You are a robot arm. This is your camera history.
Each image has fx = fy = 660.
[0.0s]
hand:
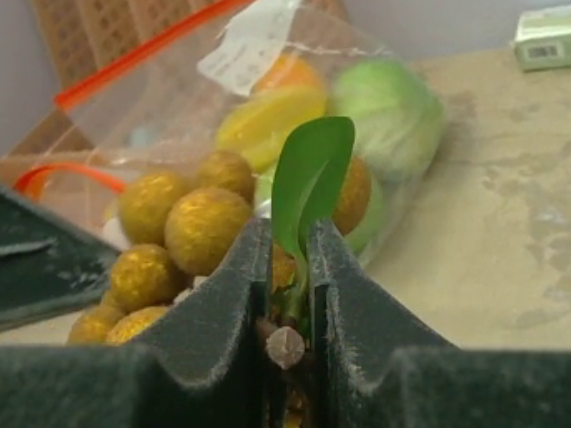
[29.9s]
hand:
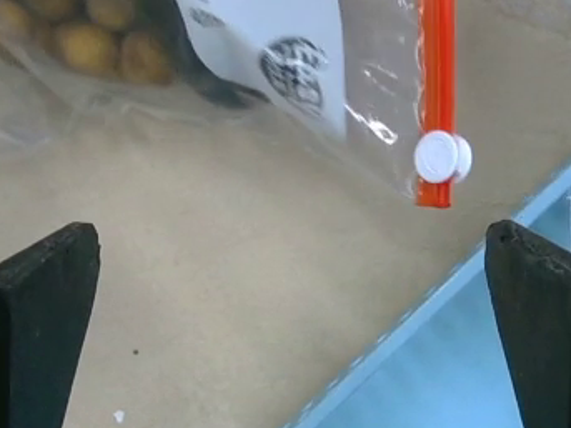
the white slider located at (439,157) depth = 8in.
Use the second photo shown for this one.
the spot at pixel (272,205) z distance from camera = 12in.
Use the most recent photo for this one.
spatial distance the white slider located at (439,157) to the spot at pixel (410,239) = 5in.
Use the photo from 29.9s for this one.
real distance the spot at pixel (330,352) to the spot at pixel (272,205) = 3in.
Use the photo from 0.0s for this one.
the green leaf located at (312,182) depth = 6in.
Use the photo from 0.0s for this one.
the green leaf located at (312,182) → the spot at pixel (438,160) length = 16in.
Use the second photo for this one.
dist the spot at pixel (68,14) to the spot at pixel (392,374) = 8in.
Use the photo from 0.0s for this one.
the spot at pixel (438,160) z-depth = 22in.
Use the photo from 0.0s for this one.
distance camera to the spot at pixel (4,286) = 9in.
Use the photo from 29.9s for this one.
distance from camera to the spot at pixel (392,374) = 12in.
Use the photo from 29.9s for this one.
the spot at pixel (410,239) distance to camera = 12in.
